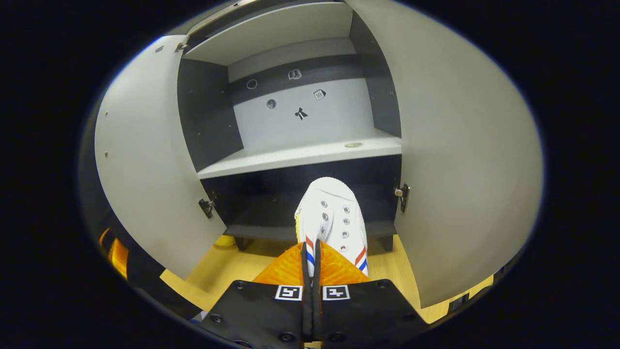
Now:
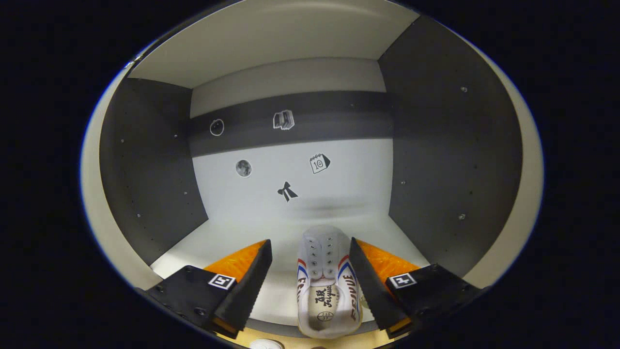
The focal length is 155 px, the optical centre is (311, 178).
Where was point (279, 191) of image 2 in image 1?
[295, 114]
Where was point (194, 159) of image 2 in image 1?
[235, 106]
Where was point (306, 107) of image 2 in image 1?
[307, 66]
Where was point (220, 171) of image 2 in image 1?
[255, 108]
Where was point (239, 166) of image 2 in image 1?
[268, 103]
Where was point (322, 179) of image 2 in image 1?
[322, 103]
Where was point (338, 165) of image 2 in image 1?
[331, 94]
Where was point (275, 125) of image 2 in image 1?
[290, 77]
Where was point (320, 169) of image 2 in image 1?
[320, 98]
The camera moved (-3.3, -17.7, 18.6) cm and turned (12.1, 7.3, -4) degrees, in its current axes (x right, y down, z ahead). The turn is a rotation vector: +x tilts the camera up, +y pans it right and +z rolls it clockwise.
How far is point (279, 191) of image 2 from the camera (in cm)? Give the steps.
Same point in image 1: (295, 114)
Lens distortion: too large to triangulate
Estimated depth ~ 33.3 cm
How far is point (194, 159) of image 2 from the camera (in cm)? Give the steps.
Same point in image 1: (235, 106)
Lens distortion: too large to triangulate
Estimated depth ~ 31.9 cm
